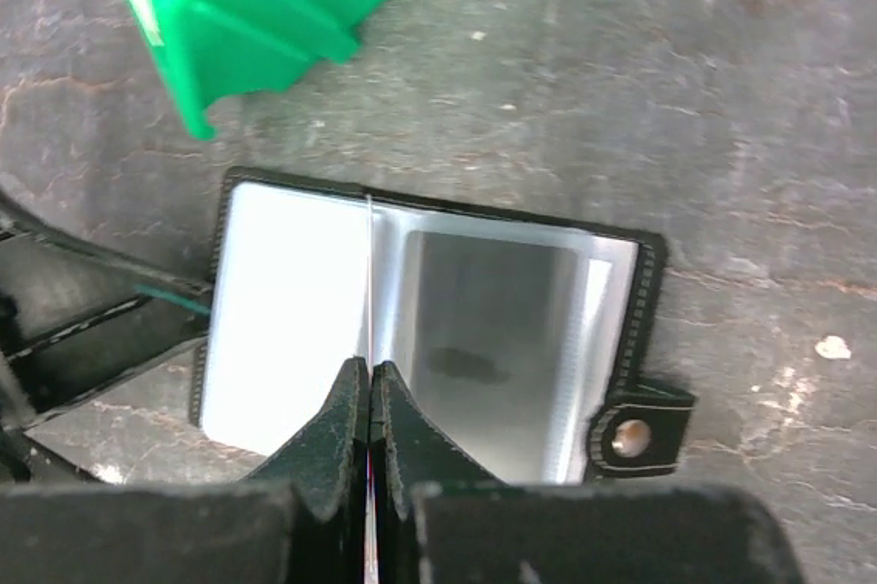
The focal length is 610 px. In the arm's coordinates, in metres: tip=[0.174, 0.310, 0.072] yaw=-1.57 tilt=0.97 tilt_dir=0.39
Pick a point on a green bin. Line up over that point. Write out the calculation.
Green bin: pixel (259, 10)
Spot straight below the gripper: (455, 354)
Gap right in the picture ≈ -0.035 m
Gap up in the picture ≈ 0.099 m
Picture right, in the arm's axes = (cos(yaw), sin(yaw)) = (cos(-1.57), sin(-1.57)) = (0.001, -1.000)
Picture up, in the arm's axes = (-sin(yaw), cos(yaw)) = (1.000, 0.001)
Move = gap right · picture right + gap up · picture up = -0.035 · (0.001, -1.000) + 0.099 · (1.000, 0.001) = (0.099, 0.035) m
Goal = tip + move = (0.174, 0.310) + (0.099, 0.035) = (0.273, 0.345) m
Distance to move = √(0.099² + 0.035²) = 0.105 m
Lined up to begin with (within 0.02 m)? 0.105 ≥ 0.02, so no
